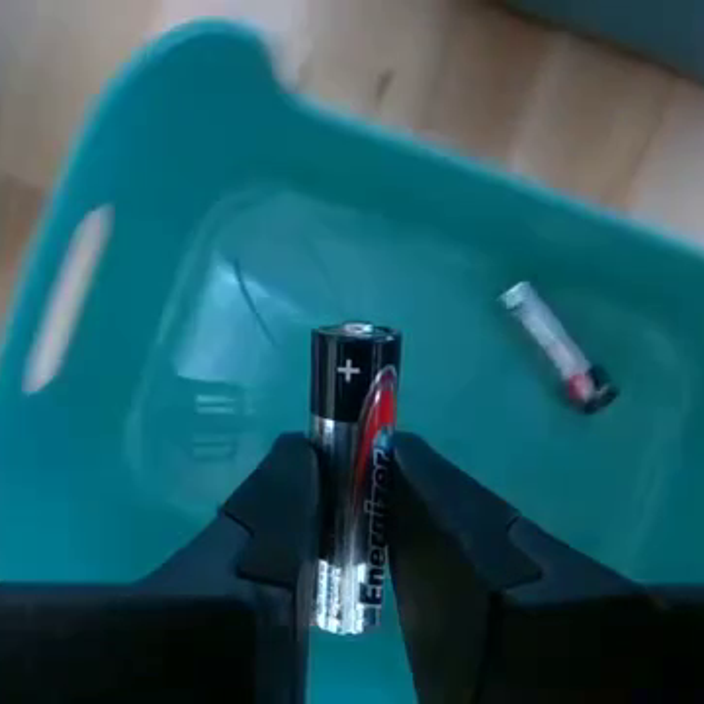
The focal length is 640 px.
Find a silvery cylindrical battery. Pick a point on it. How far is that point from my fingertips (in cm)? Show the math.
Where the fingertips would meet: at (351, 471), depth ≈ 11.0 cm
Silvery cylindrical battery: at (354, 374), depth ≈ 9.5 cm
Ahead = object depth − fingertip depth = 9.5 − 11.0 = -1.5 cm
Right of the fingertips ≈ -0.1 cm
Down from the fingertips ≈ -1.7 cm
Straight-line distance = √(ahead² + right² + down²) = √((-1.5)² + (-0.1)² + (-1.7)²) = 2.3 cm
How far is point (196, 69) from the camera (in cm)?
14.0
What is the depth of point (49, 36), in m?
0.206
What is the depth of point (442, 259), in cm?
20.4
